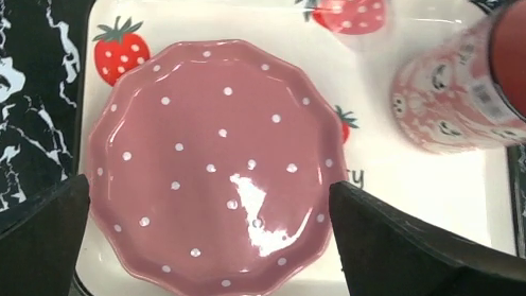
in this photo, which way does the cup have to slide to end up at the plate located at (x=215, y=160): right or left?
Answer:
left
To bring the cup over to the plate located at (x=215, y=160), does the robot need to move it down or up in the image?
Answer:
down
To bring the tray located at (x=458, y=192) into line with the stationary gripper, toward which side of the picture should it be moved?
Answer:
left
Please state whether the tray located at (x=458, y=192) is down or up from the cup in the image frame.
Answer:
down
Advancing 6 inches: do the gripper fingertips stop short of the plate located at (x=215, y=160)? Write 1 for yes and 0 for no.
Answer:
0
